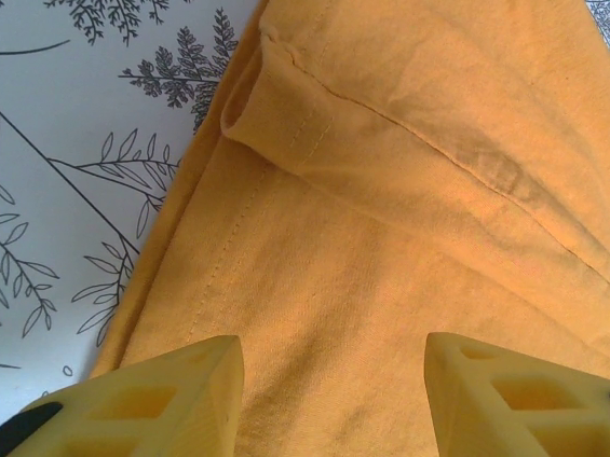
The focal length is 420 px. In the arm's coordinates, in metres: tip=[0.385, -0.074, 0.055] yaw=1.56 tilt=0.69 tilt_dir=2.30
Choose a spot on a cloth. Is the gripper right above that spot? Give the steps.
Cloth: at (412, 165)
Going straight down, the gripper lands at: (267, 313)
Error right in the image ≈ 0.051 m
Error up in the image ≈ 0.046 m
Image right, in the arm's axes = (cos(yaw), sin(yaw)) = (cos(1.56), sin(1.56)) = (0.011, 1.000)
Image up, in the arm's axes = (-sin(yaw), cos(yaw)) = (-1.000, 0.011)
Move = error right · image right + error up · image up = 0.051 · (0.011, 1.000) + 0.046 · (-1.000, 0.011) = (-0.045, 0.052) m
New position = tip + move = (0.385, -0.074) + (-0.045, 0.052) = (0.340, -0.022) m
Length of the move = √((-0.045)² + 0.052²) = 0.069 m
Lined up (within 0.02 m)? 0.069 ≥ 0.02, so no
